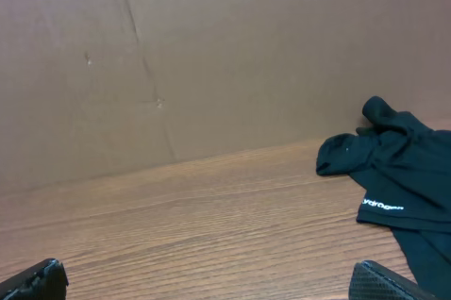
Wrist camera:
**The small white logo at pixel column 373, row 203, left of the hand or right of it?**
right

**With 10 cm more along my pointing direction, would I still be short of the small white logo at pixel column 373, row 203? (yes/no)**
yes

